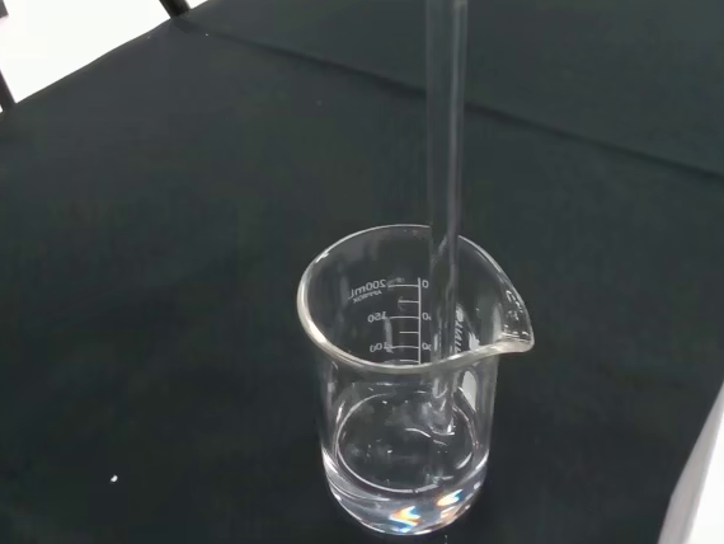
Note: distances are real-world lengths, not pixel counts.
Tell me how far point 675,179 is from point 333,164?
0.197 m

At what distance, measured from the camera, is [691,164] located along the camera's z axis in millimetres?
449

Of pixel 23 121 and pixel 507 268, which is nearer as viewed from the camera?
pixel 507 268

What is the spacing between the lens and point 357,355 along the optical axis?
0.301m

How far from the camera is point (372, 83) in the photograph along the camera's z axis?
1.738 ft

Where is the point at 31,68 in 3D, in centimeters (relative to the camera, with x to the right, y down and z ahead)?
(-82.0, -50.7, 195.1)

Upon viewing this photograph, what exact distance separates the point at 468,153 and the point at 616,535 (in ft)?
0.814

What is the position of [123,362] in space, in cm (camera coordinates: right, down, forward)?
(-10.8, 4.1, 35.7)

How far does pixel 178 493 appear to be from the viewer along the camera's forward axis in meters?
0.308

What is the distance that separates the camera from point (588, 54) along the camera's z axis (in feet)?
1.795

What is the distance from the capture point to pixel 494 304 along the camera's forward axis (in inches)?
10.10

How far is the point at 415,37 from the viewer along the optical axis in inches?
22.63

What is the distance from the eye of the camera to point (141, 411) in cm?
33.7

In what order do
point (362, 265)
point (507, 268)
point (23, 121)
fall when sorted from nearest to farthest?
point (362, 265) < point (507, 268) < point (23, 121)

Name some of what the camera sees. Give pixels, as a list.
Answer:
- beaker (410, 388)
- glass rod (442, 184)

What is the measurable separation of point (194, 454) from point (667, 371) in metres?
0.205

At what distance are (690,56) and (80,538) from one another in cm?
48.2

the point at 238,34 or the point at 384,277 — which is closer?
the point at 384,277
